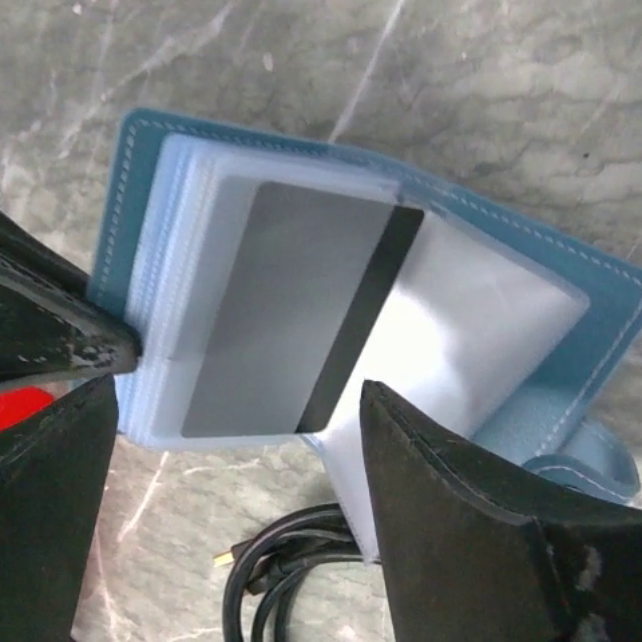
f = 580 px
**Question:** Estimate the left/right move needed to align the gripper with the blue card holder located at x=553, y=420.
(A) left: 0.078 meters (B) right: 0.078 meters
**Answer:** B

